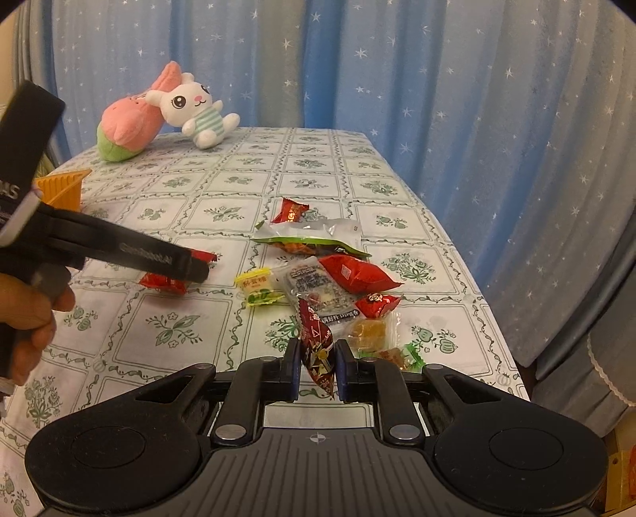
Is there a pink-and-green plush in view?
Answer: yes
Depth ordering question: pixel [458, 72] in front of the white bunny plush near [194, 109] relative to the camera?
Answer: no
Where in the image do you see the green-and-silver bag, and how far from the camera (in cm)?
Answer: [314, 237], 28 cm
